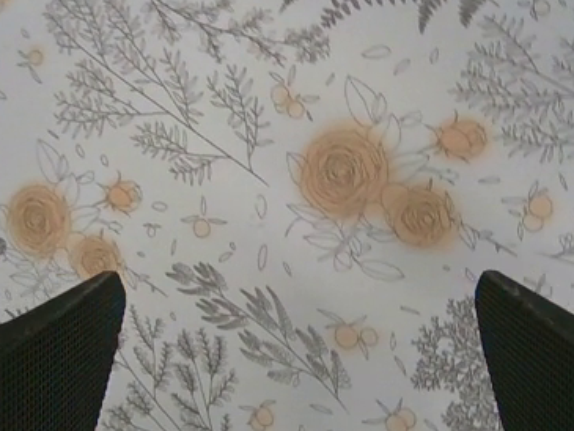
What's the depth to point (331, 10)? Maybe 28.5 cm.
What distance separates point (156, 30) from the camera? 31.1 cm.
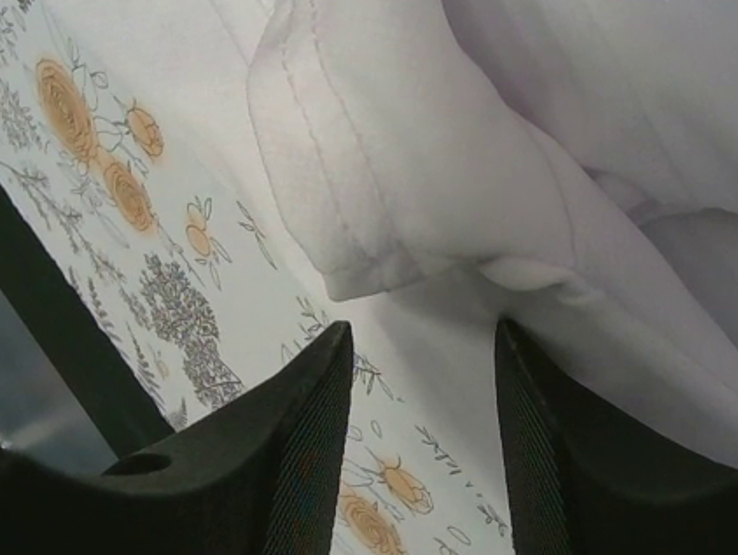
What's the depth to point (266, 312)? Maybe 22.5 cm.
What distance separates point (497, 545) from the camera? 19.3 cm.
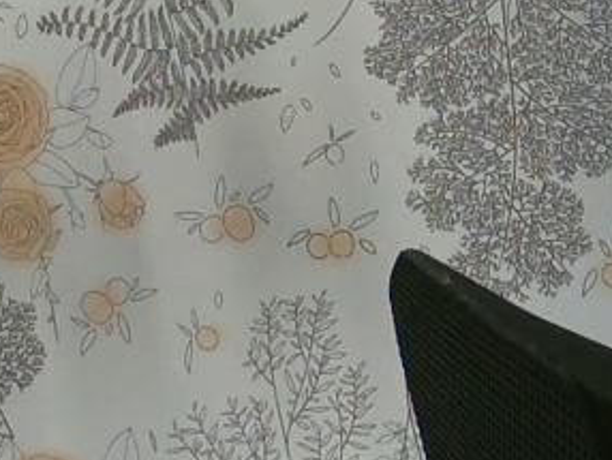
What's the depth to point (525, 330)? Maybe 11.2 cm.
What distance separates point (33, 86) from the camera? 30.1 cm.
